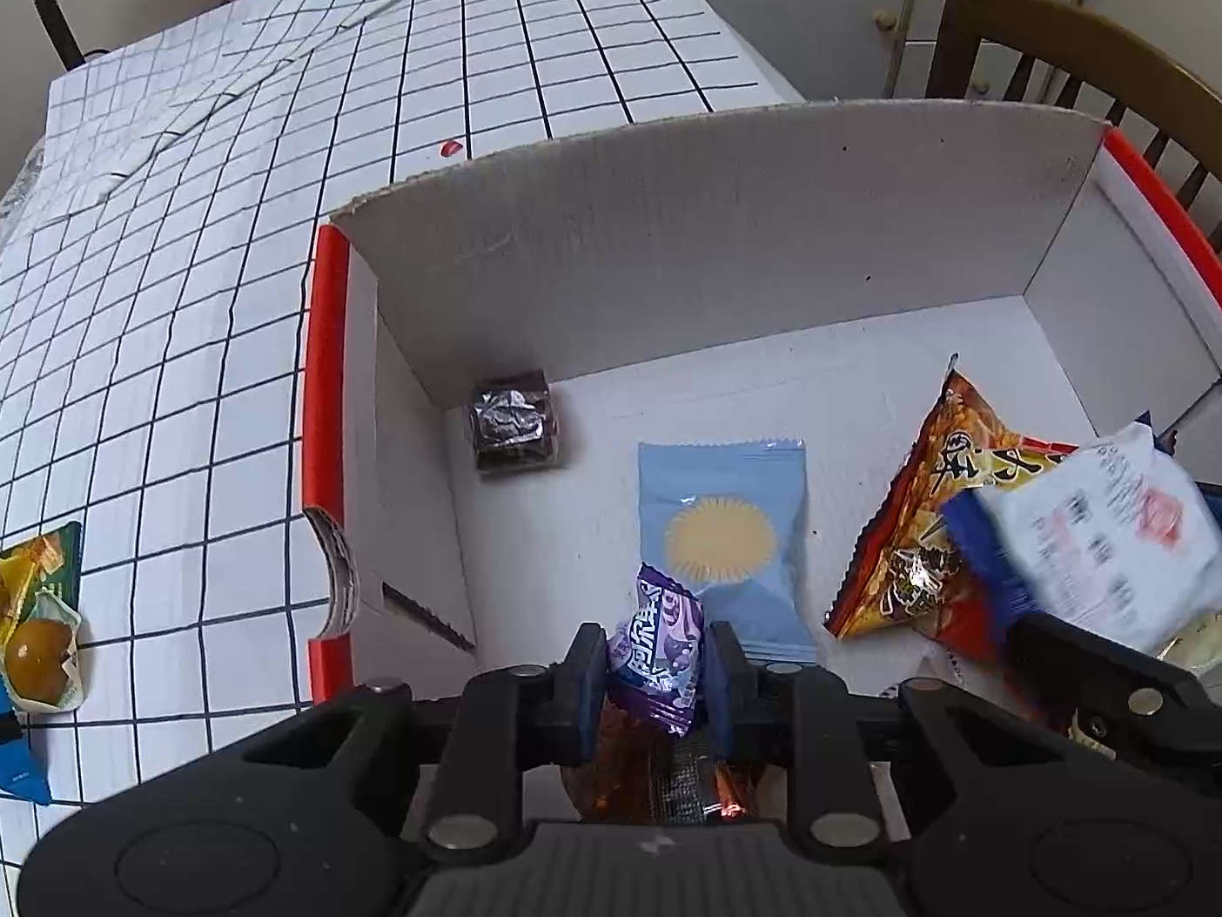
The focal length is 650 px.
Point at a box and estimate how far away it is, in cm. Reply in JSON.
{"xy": [662, 209], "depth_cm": 19.0}
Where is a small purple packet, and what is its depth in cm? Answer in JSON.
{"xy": [658, 662], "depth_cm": 14.4}
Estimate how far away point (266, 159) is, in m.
0.35
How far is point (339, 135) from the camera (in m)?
0.35
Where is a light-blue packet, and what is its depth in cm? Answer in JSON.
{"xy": [721, 544], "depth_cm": 20.5}
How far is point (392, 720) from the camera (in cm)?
8.3
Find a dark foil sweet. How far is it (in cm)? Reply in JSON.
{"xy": [514, 424], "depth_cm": 22.2}
